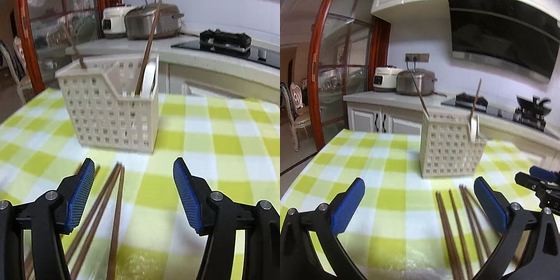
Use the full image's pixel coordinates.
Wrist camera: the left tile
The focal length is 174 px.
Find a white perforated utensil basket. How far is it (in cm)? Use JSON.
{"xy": [112, 113], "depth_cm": 26.3}
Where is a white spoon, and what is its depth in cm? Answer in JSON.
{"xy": [149, 80], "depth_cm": 26.9}
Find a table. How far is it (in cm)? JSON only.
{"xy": [258, 159], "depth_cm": 24.4}
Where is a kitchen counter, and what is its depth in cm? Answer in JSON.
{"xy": [230, 58], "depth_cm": 45.8}
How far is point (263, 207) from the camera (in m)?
0.06
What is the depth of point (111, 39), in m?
1.10
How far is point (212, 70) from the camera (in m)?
0.47
